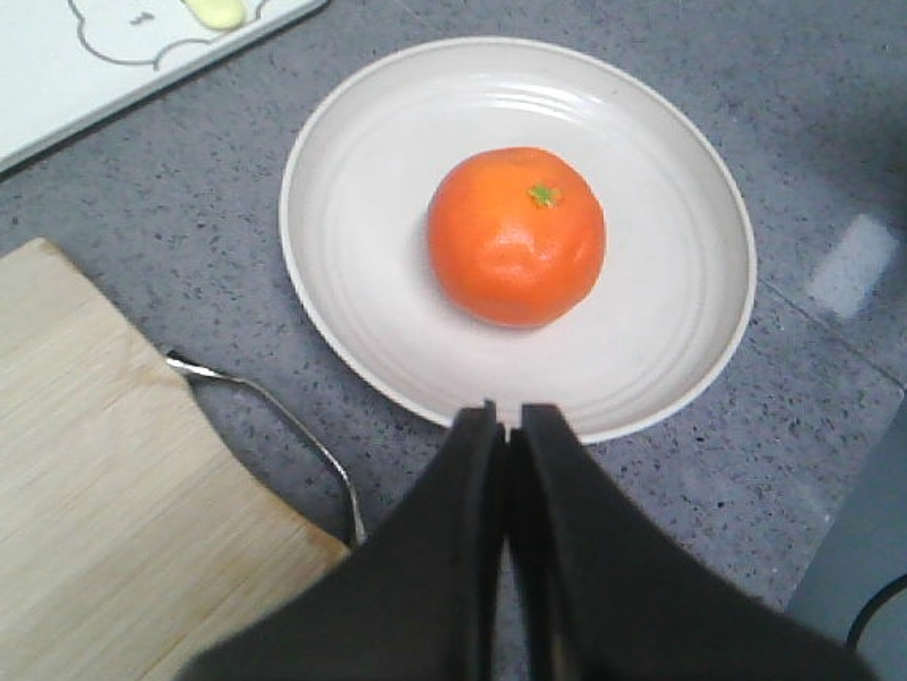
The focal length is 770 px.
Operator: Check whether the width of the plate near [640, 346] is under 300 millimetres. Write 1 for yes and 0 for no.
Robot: 1
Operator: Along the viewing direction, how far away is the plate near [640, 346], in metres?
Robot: Approx. 0.329 metres.
